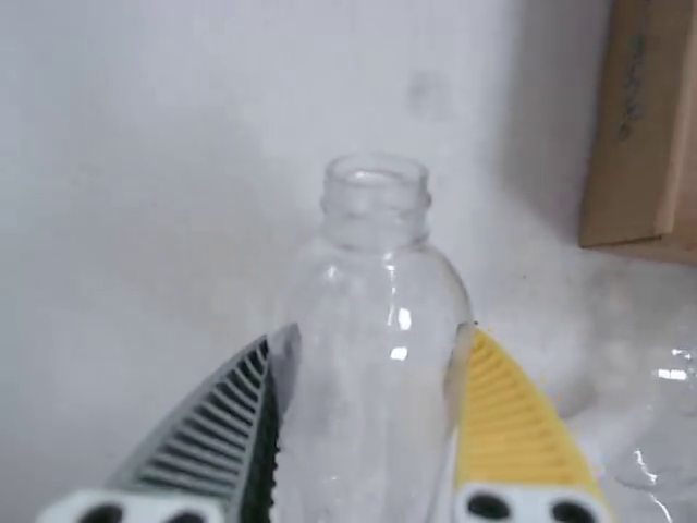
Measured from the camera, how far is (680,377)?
168 millimetres

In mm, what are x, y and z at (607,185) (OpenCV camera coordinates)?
(81, -24, 154)

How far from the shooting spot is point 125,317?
0.593 feet

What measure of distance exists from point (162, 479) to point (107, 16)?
16.7 cm

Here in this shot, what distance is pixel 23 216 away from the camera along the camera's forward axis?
0.183m

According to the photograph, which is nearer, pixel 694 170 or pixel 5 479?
pixel 694 170

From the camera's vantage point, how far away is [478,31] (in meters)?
0.170

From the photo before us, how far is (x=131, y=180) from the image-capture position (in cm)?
17.9

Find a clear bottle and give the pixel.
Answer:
[373, 262]

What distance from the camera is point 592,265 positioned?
17.0 centimetres

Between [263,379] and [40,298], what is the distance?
0.394ft

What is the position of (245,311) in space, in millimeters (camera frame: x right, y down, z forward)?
(-37, 17, 178)

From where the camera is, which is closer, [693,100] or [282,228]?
[693,100]

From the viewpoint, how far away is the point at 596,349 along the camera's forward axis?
0.557 feet

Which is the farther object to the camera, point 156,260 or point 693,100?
point 156,260

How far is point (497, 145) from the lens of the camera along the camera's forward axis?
0.171m

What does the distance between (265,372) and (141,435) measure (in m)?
0.096

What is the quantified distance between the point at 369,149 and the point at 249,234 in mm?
52
